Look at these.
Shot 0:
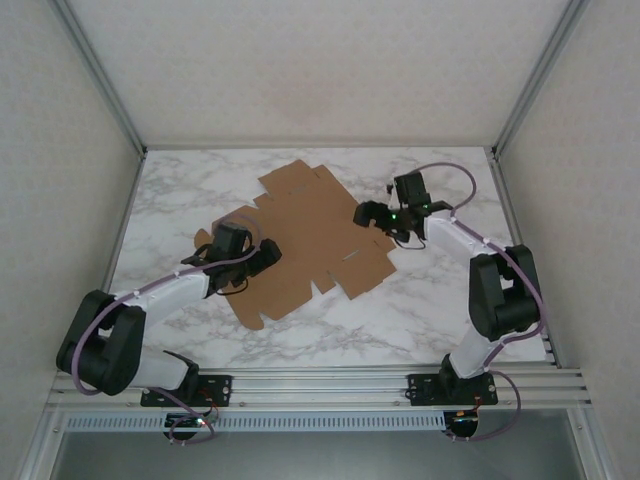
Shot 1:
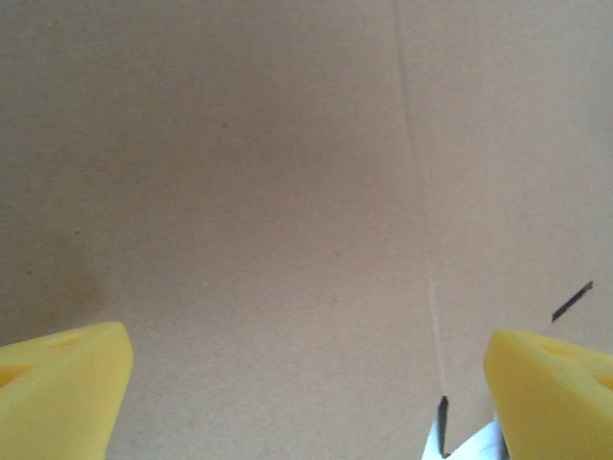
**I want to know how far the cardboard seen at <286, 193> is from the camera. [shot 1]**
13.8 cm

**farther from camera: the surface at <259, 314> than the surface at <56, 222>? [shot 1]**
yes

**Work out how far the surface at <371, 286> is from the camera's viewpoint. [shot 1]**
16.6 cm

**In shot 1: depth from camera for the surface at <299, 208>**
14.2 cm

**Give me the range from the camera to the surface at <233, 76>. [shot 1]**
12.3 cm

